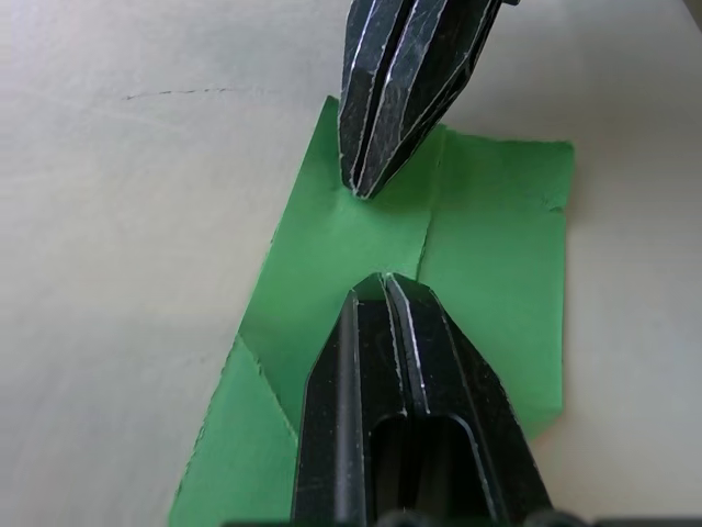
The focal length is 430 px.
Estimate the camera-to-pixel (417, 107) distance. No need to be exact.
Close to 0.10 m.
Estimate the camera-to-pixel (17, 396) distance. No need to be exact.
Close to 0.09 m.
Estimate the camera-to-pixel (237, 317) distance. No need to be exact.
Close to 0.10 m.
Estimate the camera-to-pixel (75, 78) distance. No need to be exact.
Close to 0.13 m.
